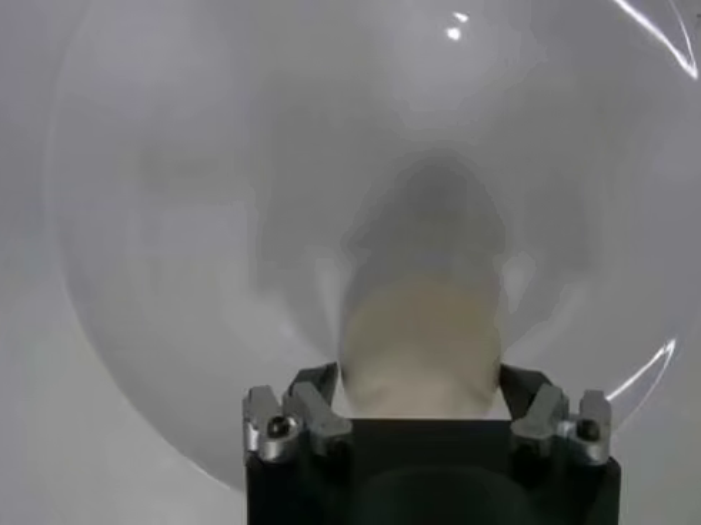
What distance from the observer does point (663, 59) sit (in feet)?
0.75

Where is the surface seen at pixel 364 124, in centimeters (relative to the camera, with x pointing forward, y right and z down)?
(23.6, 0.8, -6.8)

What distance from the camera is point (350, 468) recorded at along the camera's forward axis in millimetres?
144

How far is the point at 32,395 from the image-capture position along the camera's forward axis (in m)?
0.25

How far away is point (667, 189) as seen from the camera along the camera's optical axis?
232 mm

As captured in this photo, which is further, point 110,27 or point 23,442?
point 23,442

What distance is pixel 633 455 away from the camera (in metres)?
0.24

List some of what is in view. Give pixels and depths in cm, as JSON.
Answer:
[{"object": "plate", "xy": [162, 214], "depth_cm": 23.7}]

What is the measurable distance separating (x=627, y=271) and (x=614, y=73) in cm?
10.2

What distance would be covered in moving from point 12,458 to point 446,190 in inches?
10.06

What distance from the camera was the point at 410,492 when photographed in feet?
0.43

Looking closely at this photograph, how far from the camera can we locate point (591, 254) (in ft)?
0.77

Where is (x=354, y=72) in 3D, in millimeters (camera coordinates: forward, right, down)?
(234, 3, -94)

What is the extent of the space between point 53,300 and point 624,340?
292 millimetres

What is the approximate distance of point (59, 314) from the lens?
0.812 feet

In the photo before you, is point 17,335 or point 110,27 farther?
point 17,335

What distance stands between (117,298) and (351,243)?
11.4 centimetres
